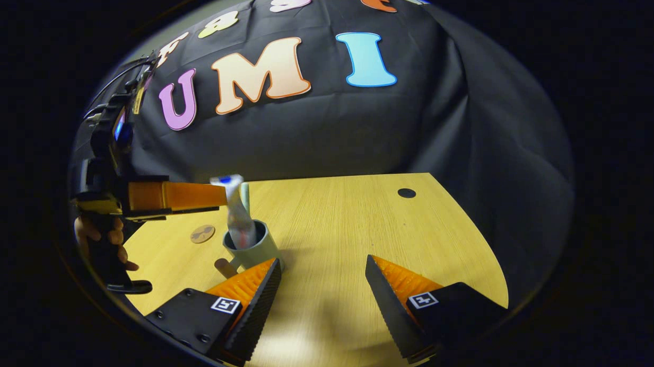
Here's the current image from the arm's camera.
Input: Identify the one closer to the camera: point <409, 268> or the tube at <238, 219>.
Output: The closer one is the tube at <238, 219>.
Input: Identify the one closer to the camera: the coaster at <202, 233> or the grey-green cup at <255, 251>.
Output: The closer one is the grey-green cup.
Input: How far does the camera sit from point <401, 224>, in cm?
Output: Roughly 34.7 centimeters.
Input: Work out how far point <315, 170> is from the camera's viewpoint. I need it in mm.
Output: The depth is 653 millimeters.
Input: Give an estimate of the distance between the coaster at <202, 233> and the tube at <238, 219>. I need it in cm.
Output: About 27.4 centimeters.
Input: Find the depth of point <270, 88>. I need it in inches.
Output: Approximately 19.7 inches.
